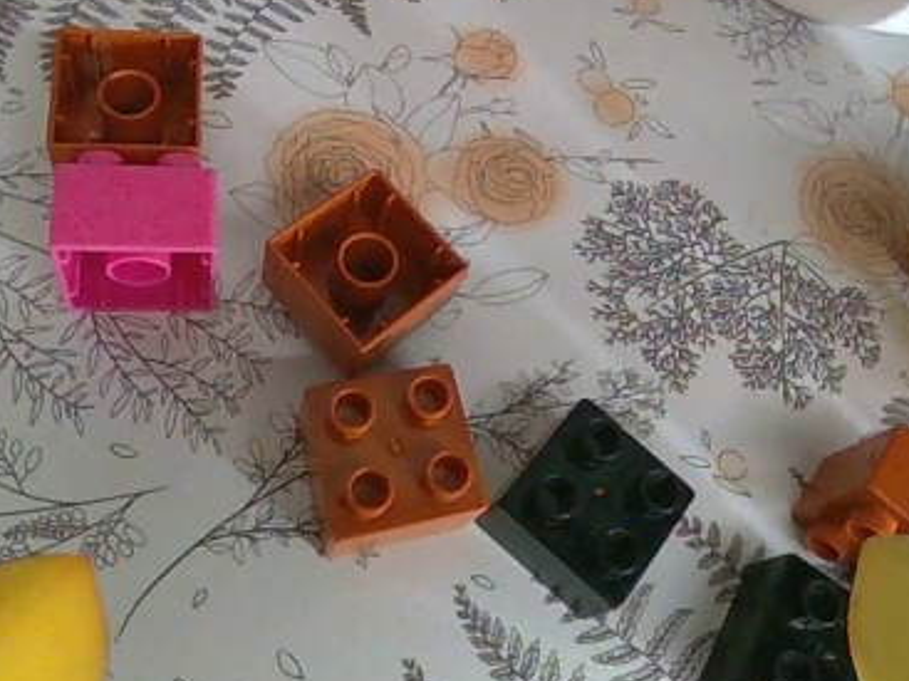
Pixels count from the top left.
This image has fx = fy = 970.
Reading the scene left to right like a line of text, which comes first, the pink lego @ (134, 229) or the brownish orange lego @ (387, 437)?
The pink lego.

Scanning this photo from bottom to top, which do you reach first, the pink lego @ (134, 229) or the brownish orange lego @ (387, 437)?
The brownish orange lego.

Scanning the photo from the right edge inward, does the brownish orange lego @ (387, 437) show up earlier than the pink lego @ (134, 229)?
Yes.

